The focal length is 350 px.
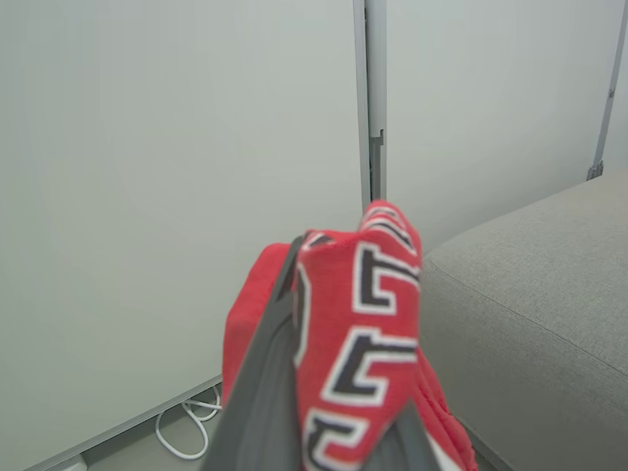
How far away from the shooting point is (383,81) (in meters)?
0.696

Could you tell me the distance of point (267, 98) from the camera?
0.591m

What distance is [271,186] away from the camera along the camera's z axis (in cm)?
64.9

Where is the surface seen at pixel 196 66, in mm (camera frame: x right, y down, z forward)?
(-175, -254, 520)

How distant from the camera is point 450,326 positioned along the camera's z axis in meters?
0.503

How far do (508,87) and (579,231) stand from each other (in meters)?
0.542

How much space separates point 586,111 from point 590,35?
25.1cm

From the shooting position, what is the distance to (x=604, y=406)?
0.335m

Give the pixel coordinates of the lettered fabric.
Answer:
(362, 333)

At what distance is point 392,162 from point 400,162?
24mm

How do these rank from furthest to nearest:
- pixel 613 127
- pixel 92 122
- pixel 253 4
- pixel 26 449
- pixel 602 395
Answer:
1. pixel 613 127
2. pixel 26 449
3. pixel 253 4
4. pixel 92 122
5. pixel 602 395

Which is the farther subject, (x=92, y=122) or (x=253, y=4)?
(x=253, y=4)

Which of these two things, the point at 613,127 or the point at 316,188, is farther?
the point at 613,127

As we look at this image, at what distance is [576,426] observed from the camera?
359 mm

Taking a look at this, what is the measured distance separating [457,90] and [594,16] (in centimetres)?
61.8

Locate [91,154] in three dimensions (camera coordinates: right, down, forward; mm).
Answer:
(-309, -113, 491)

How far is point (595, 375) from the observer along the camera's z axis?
1.135 feet

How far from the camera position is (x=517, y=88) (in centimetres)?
90.9
